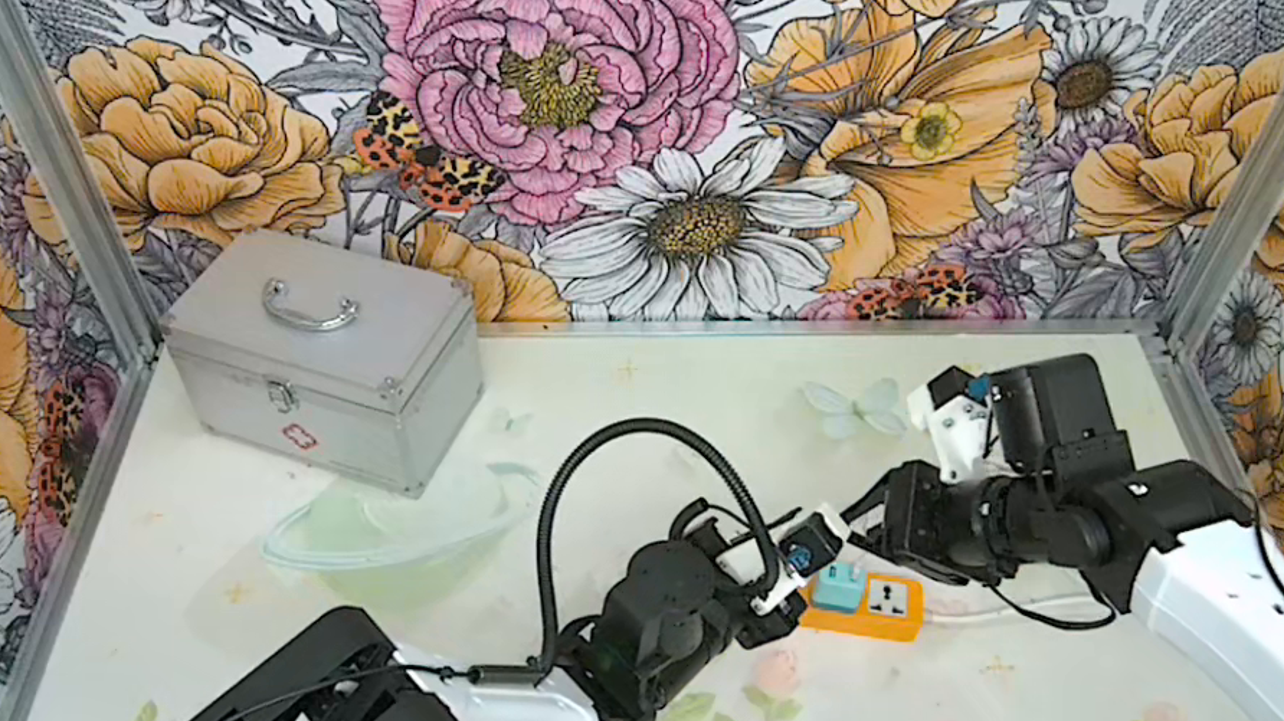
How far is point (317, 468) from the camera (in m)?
1.110
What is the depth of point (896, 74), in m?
1.034
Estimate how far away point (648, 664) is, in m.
0.717
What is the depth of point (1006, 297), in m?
1.263
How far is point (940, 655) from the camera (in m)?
0.981
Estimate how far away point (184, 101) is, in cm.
105.3
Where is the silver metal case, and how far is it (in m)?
(367, 372), 0.993 m
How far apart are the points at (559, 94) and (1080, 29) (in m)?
0.483
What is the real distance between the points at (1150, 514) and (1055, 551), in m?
0.060
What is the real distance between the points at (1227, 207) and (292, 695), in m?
1.065
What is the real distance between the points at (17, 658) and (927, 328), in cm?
101.8
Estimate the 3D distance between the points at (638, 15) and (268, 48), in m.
0.342
